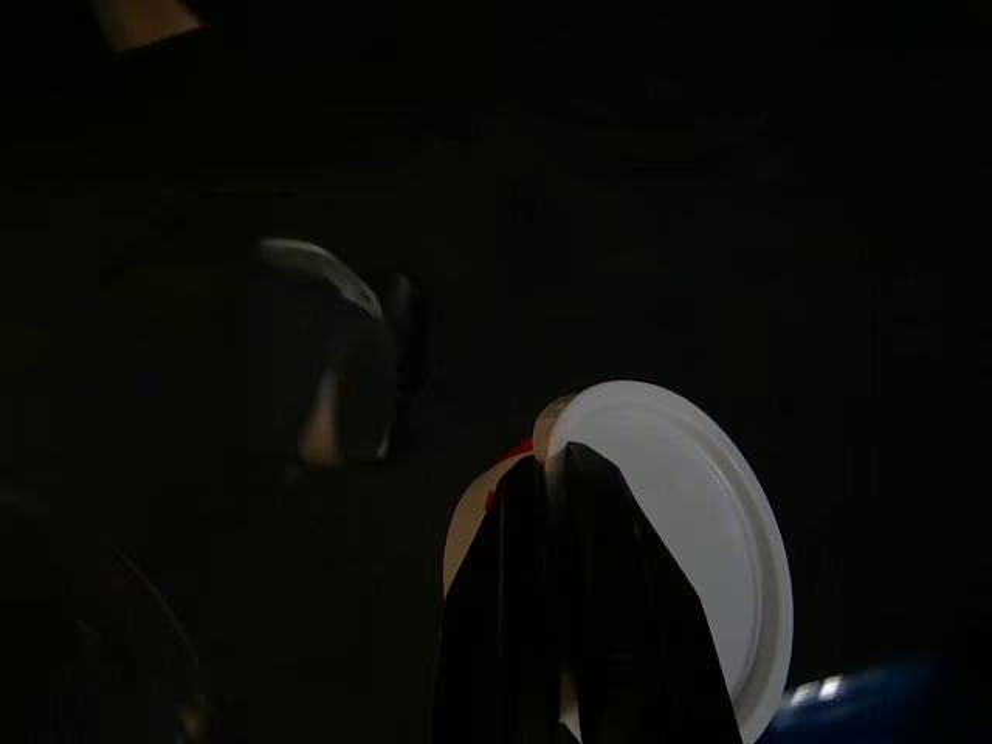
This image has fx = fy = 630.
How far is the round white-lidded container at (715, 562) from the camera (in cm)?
12.9
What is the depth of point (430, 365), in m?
0.616
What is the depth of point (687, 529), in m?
0.131
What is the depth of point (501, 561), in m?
0.078
